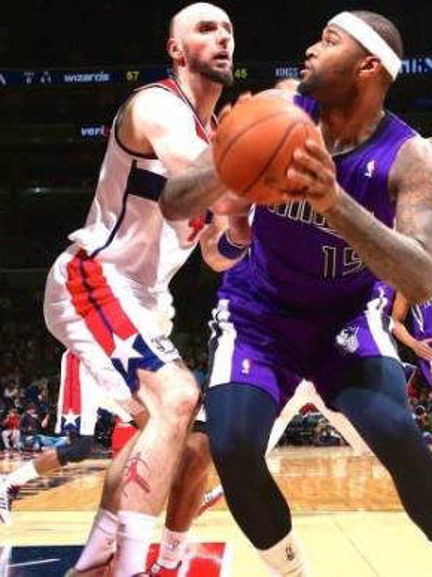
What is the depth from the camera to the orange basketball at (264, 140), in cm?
248.8
